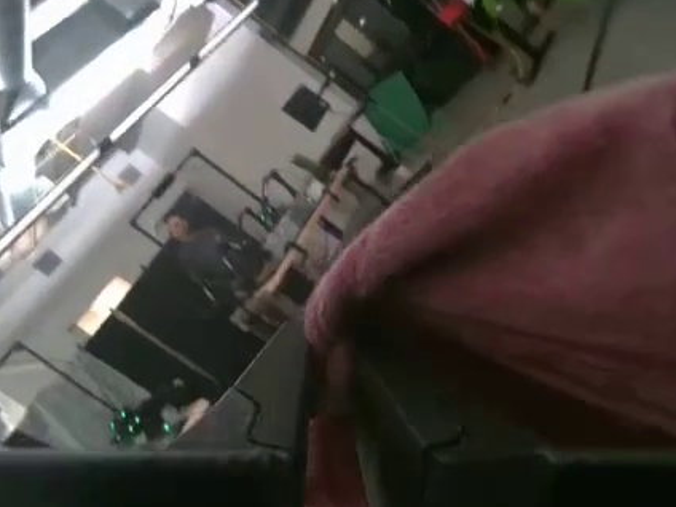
Input: Which lies at the greater depth: pixel (321, 134) or pixel (600, 27)?
(A) pixel (600, 27) (B) pixel (321, 134)
Output: (B)
Input: Estimate the real-world distance between pixel (118, 216) and pixel (203, 93).
(A) 2.5 feet (B) 1.5 feet (C) 4.2 feet
Output: (C)
Input: Would you say pixel (131, 375) lies more than 7 feet from where the camera is?
(A) Yes (B) No
Output: (A)
Input: Say the depth of pixel (203, 93).
(A) 14.0 feet (B) 7.2 feet
Output: (A)
